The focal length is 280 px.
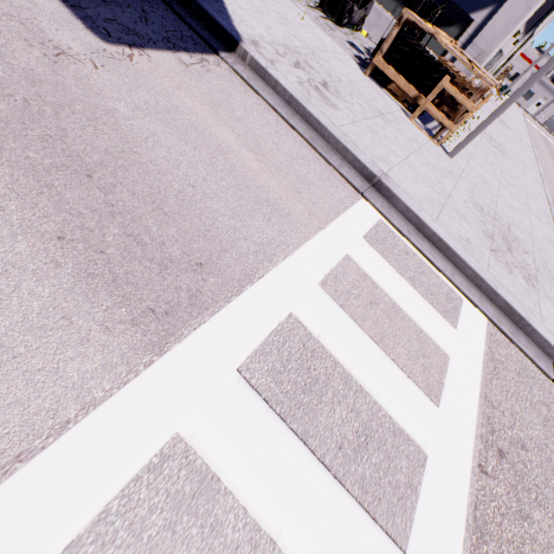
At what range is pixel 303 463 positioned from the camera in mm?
2098

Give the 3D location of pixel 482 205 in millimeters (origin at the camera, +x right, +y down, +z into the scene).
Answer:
(5079, -1764, 6844)

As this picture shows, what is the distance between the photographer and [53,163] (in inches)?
96.1

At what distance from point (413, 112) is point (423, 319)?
752 cm

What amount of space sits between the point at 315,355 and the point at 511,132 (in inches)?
984

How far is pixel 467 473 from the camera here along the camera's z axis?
2.74 m

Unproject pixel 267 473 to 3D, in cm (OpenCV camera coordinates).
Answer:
(-7, 138, 196)

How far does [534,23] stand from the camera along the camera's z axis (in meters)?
16.3

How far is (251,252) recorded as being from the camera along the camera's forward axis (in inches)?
116

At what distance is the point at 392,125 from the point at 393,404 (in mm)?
6692

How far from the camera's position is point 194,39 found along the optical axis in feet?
16.3

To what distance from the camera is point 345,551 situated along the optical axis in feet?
6.32

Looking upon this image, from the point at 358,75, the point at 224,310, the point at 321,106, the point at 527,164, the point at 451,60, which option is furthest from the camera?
the point at 527,164

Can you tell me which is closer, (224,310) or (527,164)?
(224,310)

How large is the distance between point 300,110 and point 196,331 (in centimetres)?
460

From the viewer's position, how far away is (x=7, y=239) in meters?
1.97

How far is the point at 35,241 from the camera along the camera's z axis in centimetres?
205

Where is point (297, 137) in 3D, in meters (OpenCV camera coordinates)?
(0.35, -2.43, 4.81)

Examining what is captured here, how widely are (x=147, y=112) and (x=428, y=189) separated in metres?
5.21

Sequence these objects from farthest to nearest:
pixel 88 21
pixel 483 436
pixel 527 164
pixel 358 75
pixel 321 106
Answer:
pixel 527 164 → pixel 358 75 → pixel 321 106 → pixel 88 21 → pixel 483 436

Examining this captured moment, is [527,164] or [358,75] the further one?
[527,164]

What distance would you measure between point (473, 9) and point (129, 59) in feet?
46.5

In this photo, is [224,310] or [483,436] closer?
[224,310]
